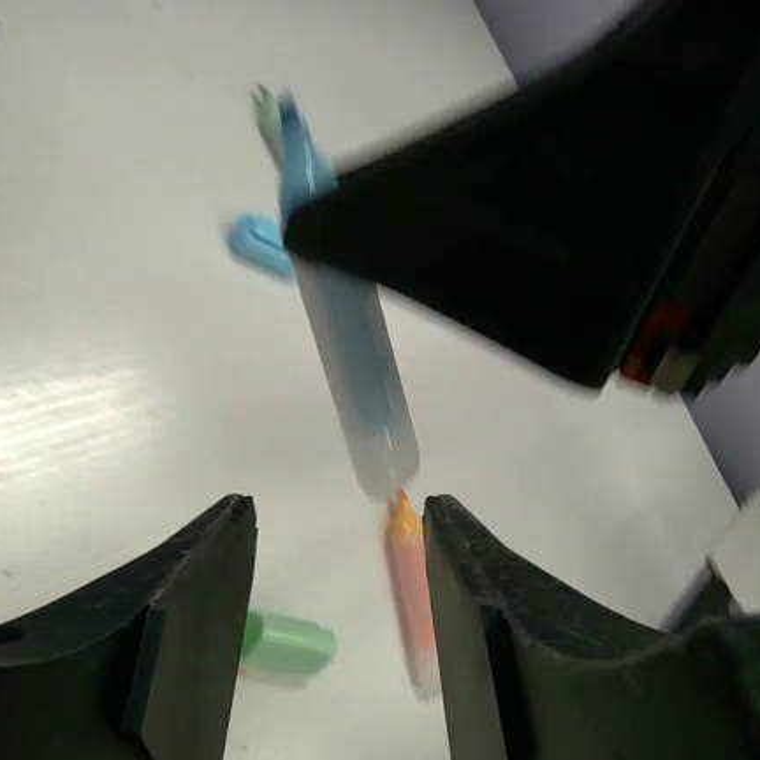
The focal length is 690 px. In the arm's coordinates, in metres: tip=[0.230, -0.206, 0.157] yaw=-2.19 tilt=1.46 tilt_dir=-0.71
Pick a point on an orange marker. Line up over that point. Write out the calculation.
Orange marker: at (403, 532)
Spot straight below the gripper: (91, 644)
Error right in the image ≈ 0.148 m
Error up in the image ≈ 0.078 m
Image right, in the arm's axes = (cos(yaw), sin(yaw)) = (cos(-2.19), sin(-2.19)) = (-0.580, -0.814)
Image up, in the arm's axes = (-sin(yaw), cos(yaw)) = (0.814, -0.580)
Move = error right · image right + error up · image up = 0.148 · (-0.580, -0.814) + 0.078 · (0.814, -0.580) = (-0.022, -0.166) m
Goal = tip + move = (0.230, -0.206) + (-0.022, -0.166) = (0.208, -0.372) m
Distance to move = √((-0.022)² + (-0.166)²) = 0.167 m
Lined up before the move (within 0.02 m)? 0.167 ≥ 0.02, so no
